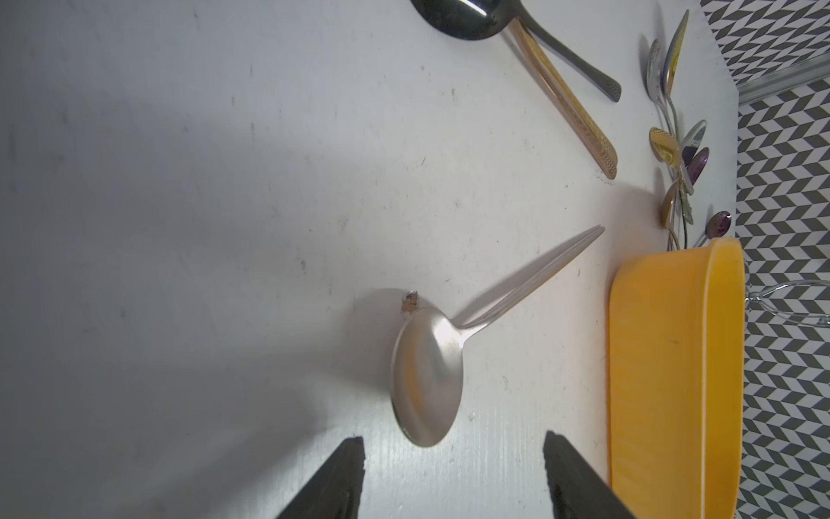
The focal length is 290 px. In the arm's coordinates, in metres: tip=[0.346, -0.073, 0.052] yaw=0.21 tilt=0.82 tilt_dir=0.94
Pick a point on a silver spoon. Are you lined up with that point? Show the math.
Silver spoon: pixel (428, 366)
Spot straight below the gripper: (390, 409)
Error right in the picture ≈ 0.015 m
Error up in the picture ≈ 0.015 m
Picture right, in the arm's axes = (cos(yaw), sin(yaw)) = (cos(0.21), sin(0.21)) = (0.978, 0.208)
Picture up, in the arm's axes = (-sin(yaw), cos(yaw)) = (-0.208, 0.978)
Move = error right × picture right + error up × picture up = 0.015 × (0.978, 0.208) + 0.015 × (-0.208, 0.978) = (0.012, 0.018) m
New position = tip + move = (0.346, -0.073) + (0.012, 0.018) = (0.358, -0.055) m
Length of the move = √(0.012² + 0.018²) = 0.022 m
Lined up (within 0.02 m)? 0.022 ≥ 0.02, so no
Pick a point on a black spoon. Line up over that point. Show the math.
Black spoon: pixel (462, 18)
Spot straight below the gripper: (390, 409)
Error right in the picture ≈ 0.032 m
Error up in the picture ≈ 0.166 m
Picture right, in the arm's axes = (cos(yaw), sin(yaw)) = (cos(0.21), sin(0.21)) = (0.978, 0.208)
Picture up, in the arm's axes = (-sin(yaw), cos(yaw)) = (-0.208, 0.978)
Move = error right × picture right + error up × picture up = 0.032 × (0.978, 0.208) + 0.166 × (-0.208, 0.978) = (-0.003, 0.169) m
New position = tip + move = (0.346, -0.073) + (-0.003, 0.169) = (0.343, 0.096) m
Length of the move = √((-0.003)² + 0.169²) = 0.169 m
Lined up before the move (within 0.02 m)? 0.169 ≥ 0.02, so no
